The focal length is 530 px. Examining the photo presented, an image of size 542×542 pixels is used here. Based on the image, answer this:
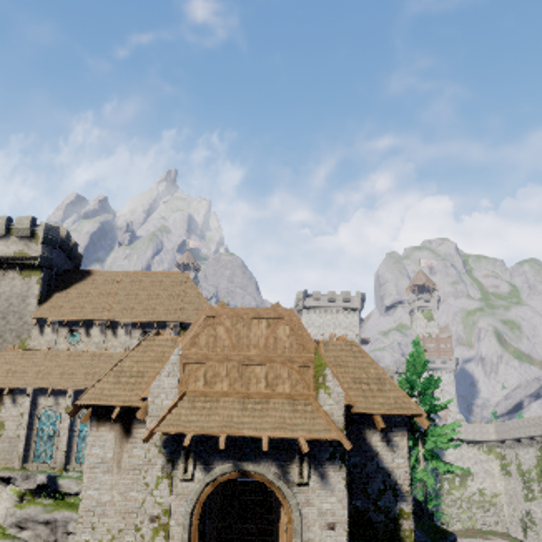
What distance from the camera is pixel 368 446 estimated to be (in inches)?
774

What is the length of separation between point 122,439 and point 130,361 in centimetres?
320

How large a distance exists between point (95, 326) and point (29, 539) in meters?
21.6

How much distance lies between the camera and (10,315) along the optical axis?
42345mm

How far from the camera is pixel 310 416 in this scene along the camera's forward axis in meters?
16.7

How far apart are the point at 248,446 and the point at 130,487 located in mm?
5463

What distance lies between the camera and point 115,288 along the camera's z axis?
1779 inches

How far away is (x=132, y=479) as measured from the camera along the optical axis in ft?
61.9

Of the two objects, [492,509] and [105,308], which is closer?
[105,308]

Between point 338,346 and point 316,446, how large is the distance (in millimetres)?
6263

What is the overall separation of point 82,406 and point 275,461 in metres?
7.88

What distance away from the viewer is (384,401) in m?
20.0

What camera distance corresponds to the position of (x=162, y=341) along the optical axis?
2212 centimetres

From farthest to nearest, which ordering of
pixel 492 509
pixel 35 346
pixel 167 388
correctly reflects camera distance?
pixel 492 509 → pixel 35 346 → pixel 167 388

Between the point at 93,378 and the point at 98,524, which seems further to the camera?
the point at 93,378

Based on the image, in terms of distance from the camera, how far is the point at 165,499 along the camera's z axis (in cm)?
1591

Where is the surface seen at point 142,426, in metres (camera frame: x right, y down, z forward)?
(-4.93, 6.01, 19.58)

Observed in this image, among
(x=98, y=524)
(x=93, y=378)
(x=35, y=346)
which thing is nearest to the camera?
(x=98, y=524)

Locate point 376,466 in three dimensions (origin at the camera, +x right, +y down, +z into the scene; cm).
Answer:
(381, 727, 1939)

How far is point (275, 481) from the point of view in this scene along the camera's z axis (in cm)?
1605

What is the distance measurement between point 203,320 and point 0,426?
26.7 meters

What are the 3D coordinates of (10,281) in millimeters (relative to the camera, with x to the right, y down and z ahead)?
(-22018, 1154, 43385)

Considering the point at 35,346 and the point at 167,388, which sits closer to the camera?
the point at 167,388
